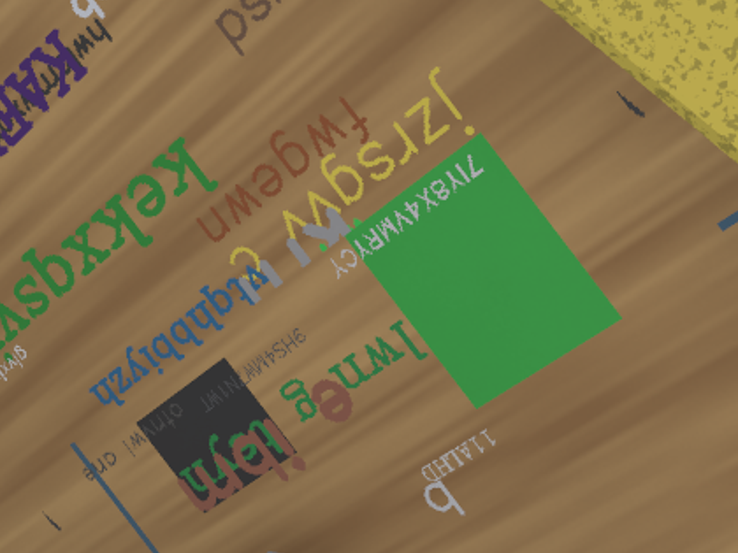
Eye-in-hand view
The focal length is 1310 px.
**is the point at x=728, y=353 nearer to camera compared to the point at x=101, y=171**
yes

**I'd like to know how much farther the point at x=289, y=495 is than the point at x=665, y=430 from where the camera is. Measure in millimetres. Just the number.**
33

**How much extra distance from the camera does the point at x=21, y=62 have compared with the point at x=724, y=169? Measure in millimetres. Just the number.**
41

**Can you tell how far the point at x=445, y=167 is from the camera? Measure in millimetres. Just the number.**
216

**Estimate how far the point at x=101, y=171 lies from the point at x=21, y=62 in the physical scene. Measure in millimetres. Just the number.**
25

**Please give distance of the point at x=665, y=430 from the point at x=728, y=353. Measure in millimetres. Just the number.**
18

